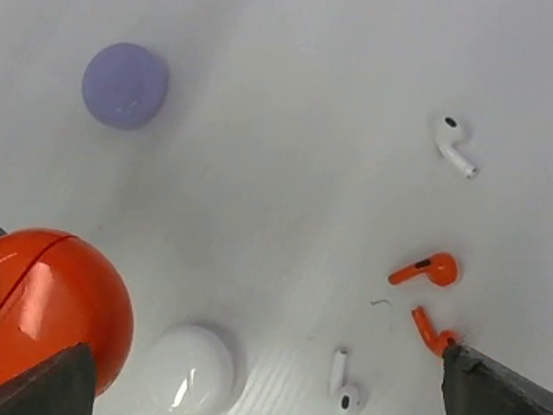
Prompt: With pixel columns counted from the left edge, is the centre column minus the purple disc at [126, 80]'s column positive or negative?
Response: positive

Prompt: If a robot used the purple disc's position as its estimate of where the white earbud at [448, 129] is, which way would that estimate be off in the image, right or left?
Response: left

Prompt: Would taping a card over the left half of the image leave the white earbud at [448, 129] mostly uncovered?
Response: yes

